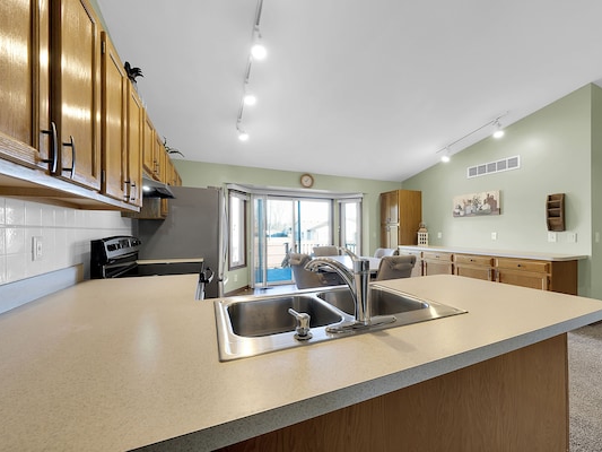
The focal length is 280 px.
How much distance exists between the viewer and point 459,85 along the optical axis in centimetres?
301

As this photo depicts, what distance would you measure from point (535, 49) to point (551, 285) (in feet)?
8.05

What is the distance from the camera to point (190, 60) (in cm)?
252

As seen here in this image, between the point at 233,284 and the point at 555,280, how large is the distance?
4.66 metres

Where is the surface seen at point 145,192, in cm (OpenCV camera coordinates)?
(-123, -26, 228)

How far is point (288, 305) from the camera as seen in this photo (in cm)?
128

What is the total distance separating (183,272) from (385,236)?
4.38m

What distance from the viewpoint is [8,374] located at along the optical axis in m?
0.64

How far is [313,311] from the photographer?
127 centimetres

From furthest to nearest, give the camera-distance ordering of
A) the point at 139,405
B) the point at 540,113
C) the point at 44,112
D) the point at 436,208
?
the point at 436,208 > the point at 540,113 > the point at 44,112 > the point at 139,405

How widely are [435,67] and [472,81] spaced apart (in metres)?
0.57

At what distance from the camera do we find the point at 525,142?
3708mm

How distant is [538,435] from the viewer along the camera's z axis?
3.38 feet

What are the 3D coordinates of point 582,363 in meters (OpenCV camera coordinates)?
(2.48, 1.21, 2.26)

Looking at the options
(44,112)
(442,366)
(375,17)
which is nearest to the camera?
(442,366)

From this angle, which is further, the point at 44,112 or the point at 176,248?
the point at 176,248

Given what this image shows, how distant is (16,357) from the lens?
2.37ft

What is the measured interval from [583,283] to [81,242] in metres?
4.91

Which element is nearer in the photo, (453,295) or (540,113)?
(453,295)

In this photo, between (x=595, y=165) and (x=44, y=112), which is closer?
(x=44, y=112)

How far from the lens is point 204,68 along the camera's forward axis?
262cm

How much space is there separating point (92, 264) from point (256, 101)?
7.48 ft

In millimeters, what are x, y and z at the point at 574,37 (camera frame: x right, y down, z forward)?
(2593, -1778, 2438)
